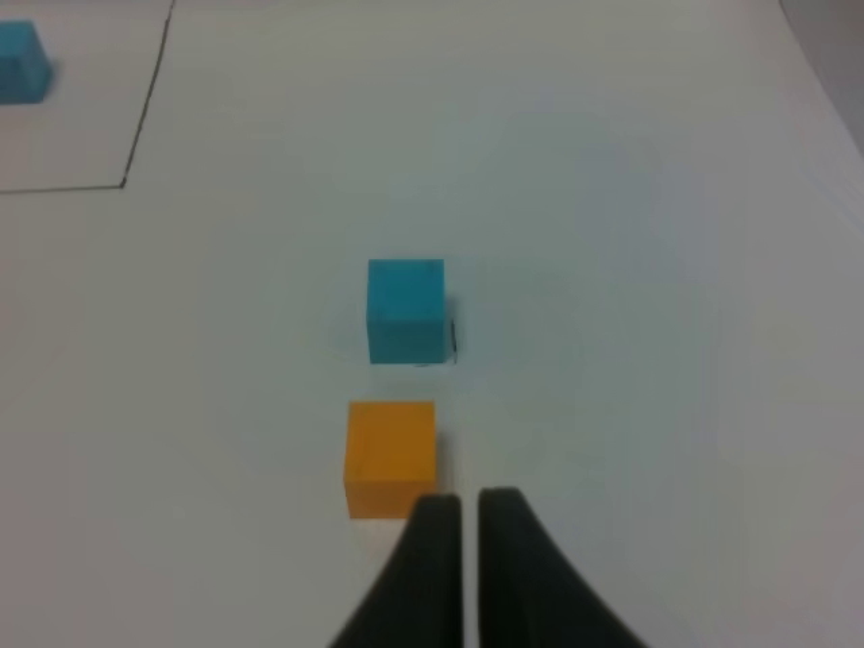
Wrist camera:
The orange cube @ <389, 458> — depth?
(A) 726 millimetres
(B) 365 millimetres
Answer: B
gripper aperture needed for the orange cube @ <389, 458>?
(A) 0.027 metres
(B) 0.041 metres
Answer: B
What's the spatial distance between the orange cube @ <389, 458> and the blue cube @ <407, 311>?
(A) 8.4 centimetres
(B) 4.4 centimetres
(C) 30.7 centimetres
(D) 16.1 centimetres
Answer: A
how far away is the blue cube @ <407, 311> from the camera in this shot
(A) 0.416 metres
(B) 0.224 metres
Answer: A
